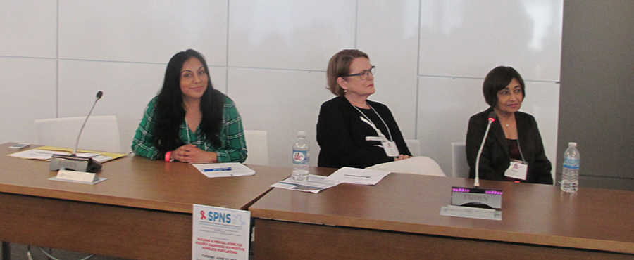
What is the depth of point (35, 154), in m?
2.533
